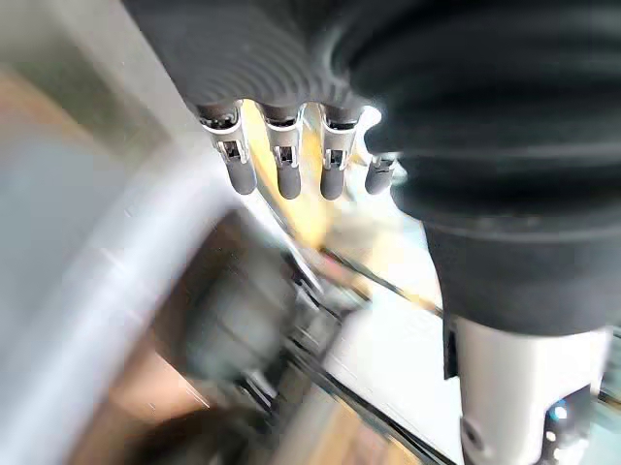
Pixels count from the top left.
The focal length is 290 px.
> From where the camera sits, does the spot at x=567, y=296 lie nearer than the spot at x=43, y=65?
Yes.
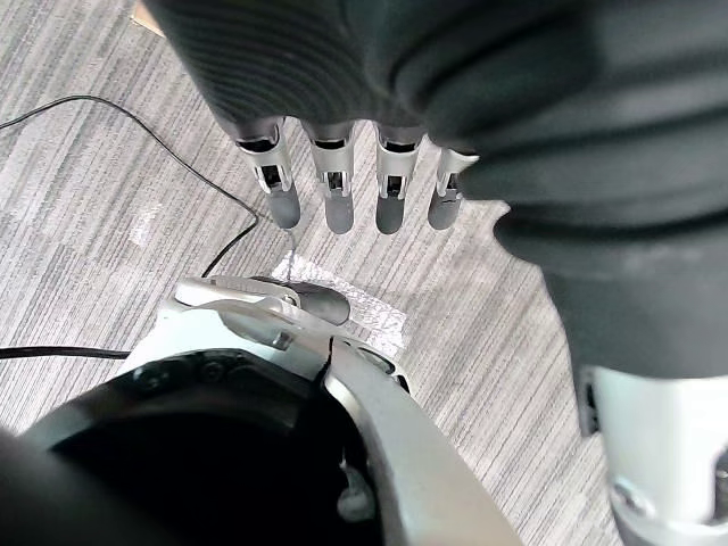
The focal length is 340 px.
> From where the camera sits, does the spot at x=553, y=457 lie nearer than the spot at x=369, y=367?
No.
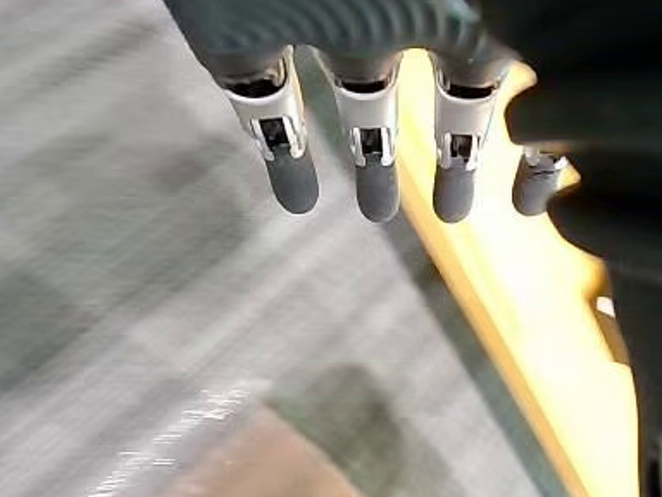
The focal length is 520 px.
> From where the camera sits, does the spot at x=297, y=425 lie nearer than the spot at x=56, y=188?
No.
